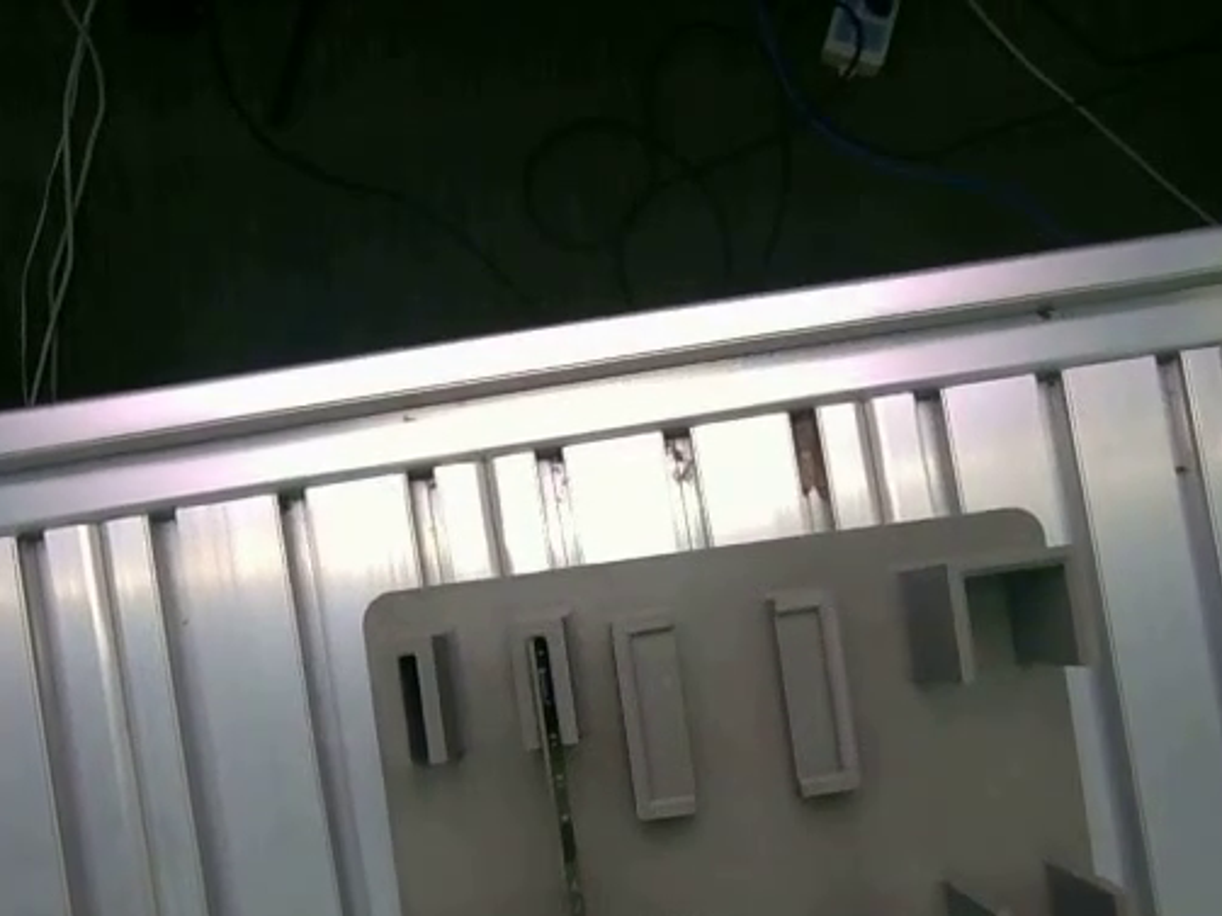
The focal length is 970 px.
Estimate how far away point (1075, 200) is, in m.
1.16
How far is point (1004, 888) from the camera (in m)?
0.29
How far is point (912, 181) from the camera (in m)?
1.15
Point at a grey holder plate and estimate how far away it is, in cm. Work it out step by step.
Position in the image: (822, 754)
Endpoints: (398, 856), (1075, 766)
Size in pixels = sqrt((1075 - 398)^2 + (856 - 766)^2) = 683 px
Actual size ≈ 20.5 cm
Depth = focal length * actual size / size in pixels = 970 * 20.5 / 683 = 29.1 cm
